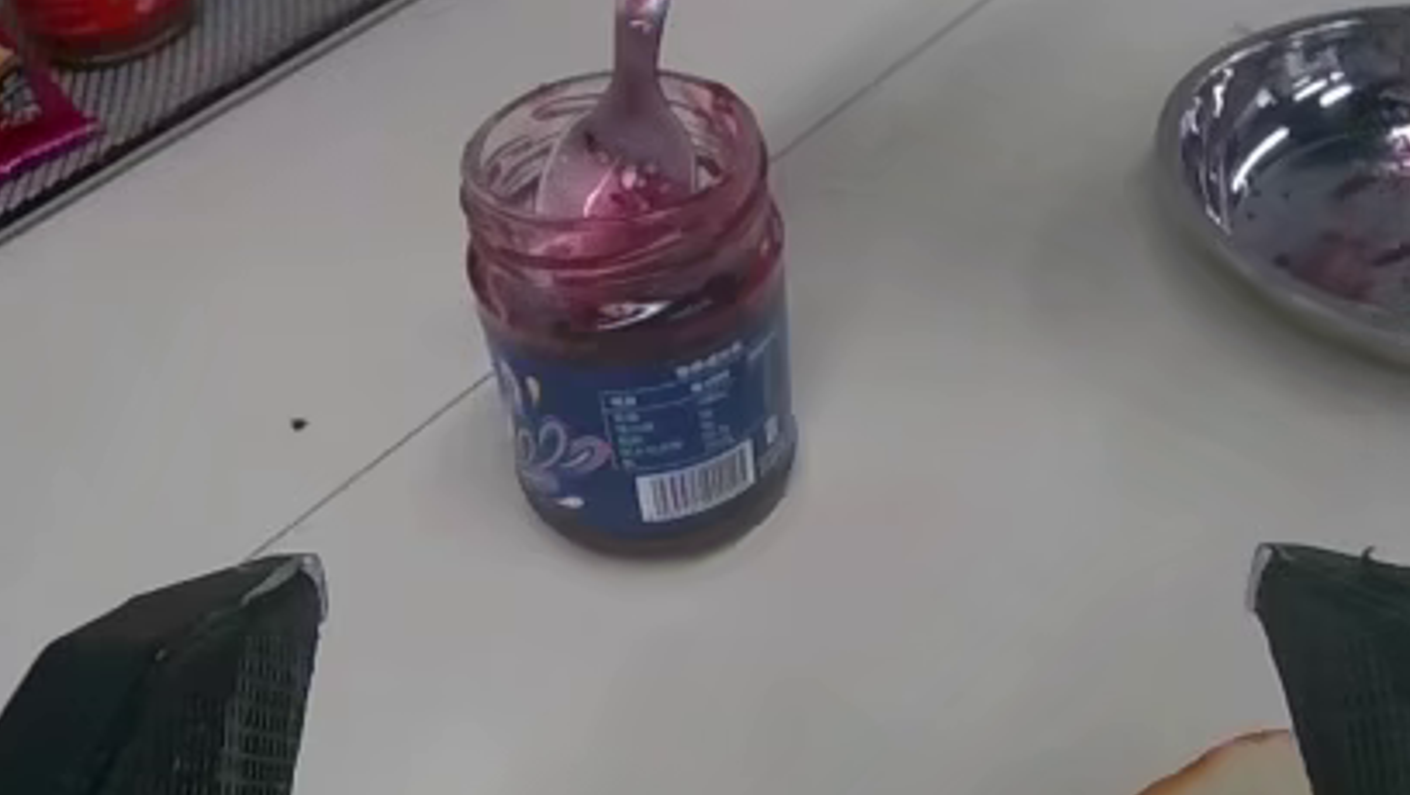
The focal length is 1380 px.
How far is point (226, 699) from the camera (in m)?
0.08
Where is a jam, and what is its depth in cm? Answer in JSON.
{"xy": [630, 312], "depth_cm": 22.9}
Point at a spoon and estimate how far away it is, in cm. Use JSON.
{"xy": [623, 160], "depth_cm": 23.2}
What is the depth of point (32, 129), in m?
0.40
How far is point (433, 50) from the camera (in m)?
0.44
